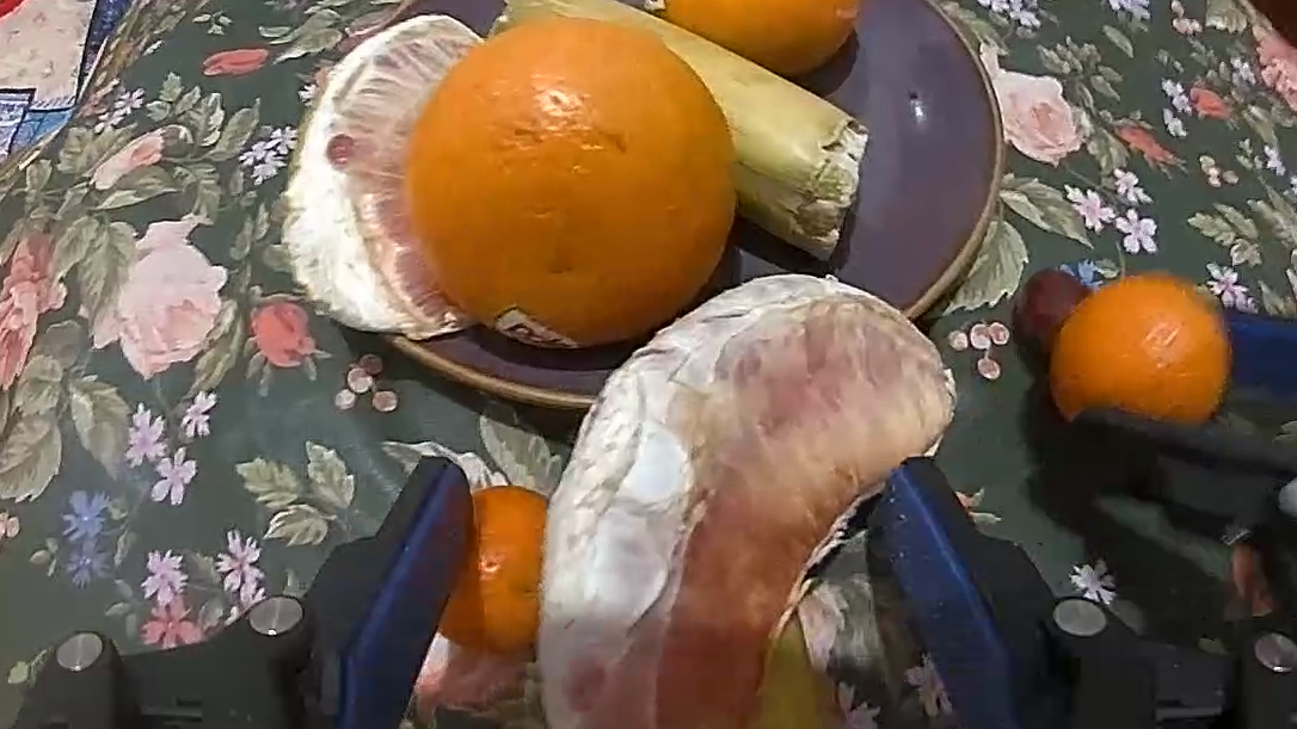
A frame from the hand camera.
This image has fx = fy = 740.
Q1. If the photo is rotated 90 degrees clockwise, which ends up farther left: the large orange seen at (570, 160) or the peeled pomelo wedge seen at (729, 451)?
A1. the peeled pomelo wedge

Q2. For someone standing behind the camera and looking the same way, is the dark purple plate seen at (908, 74) to their right or left?
A2. right

